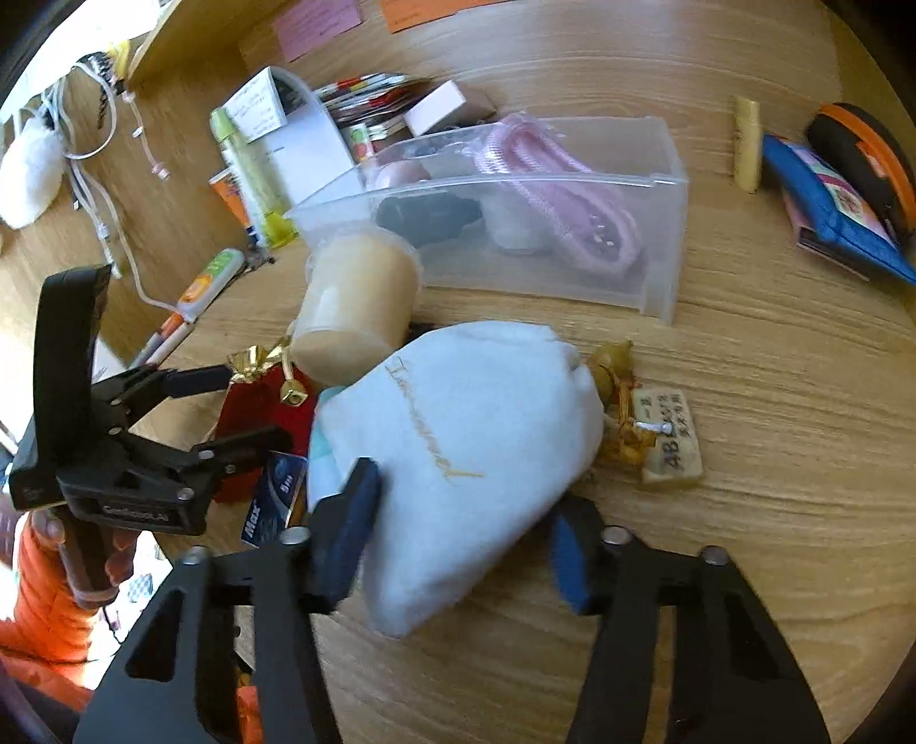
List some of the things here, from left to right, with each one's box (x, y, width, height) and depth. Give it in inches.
- green tube: [210, 107, 87, 142]; 15.6 in
- dark blue small box: [241, 452, 66, 95]; 5.5 in
- clear plastic box: [287, 117, 401, 205]; 5.4 in
- pink coiled cable: [475, 113, 166, 163]; 5.4 in
- beige eraser: [633, 387, 70, 102]; 4.1 in

